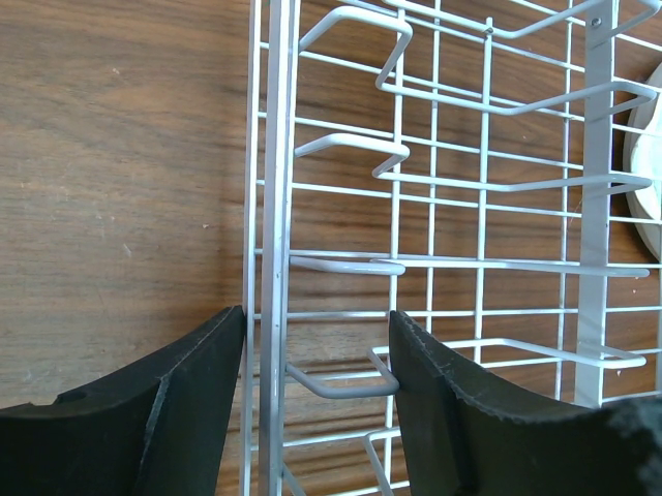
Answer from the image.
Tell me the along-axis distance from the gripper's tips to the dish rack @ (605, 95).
0.108 m.
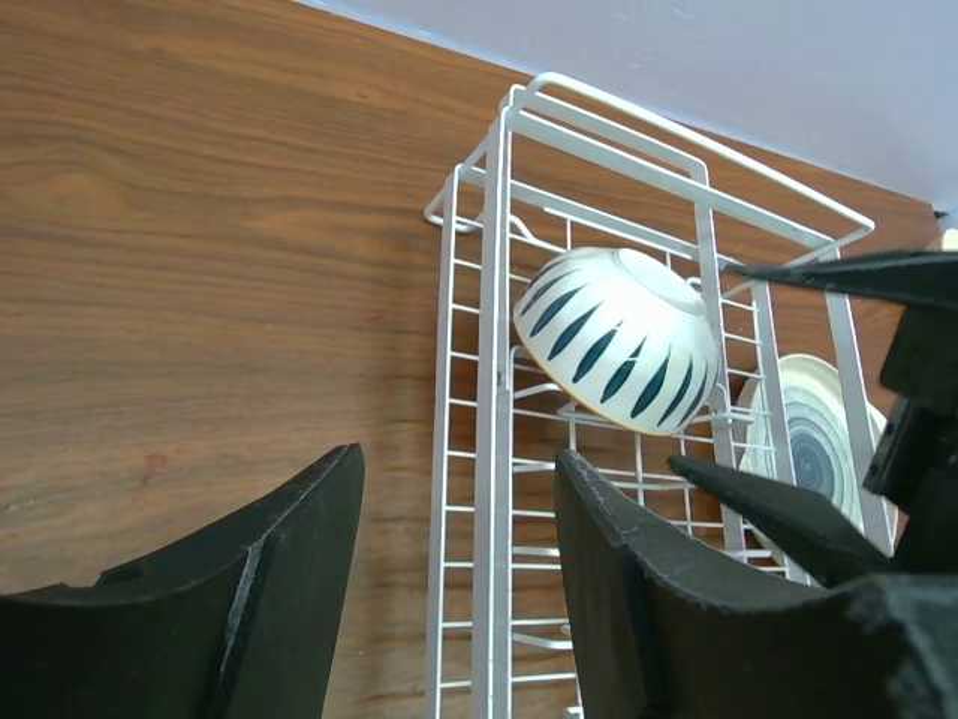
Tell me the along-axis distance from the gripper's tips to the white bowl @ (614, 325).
0.103 m.
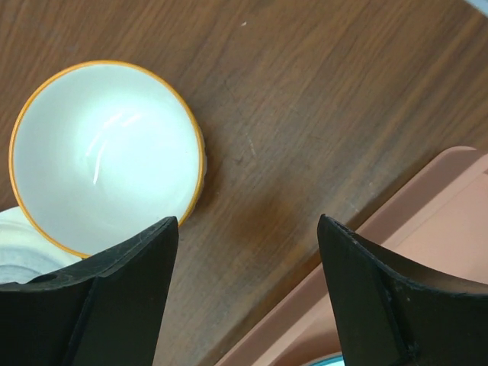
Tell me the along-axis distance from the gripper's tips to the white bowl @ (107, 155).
0.064 m.
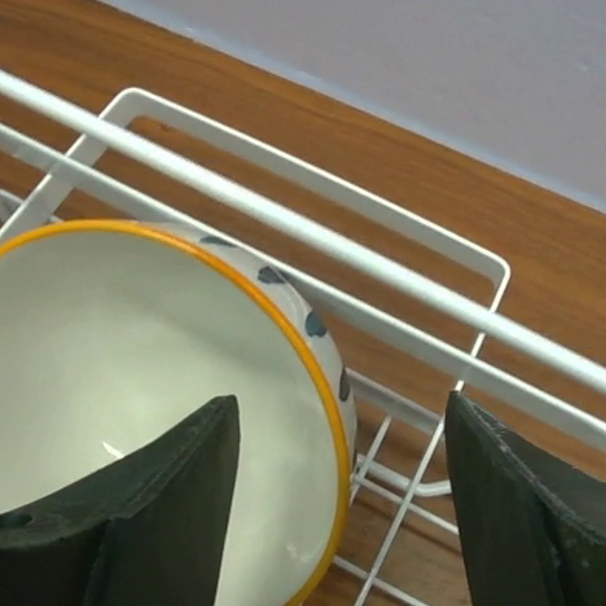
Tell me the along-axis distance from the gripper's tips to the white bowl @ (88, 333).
0.023 m.
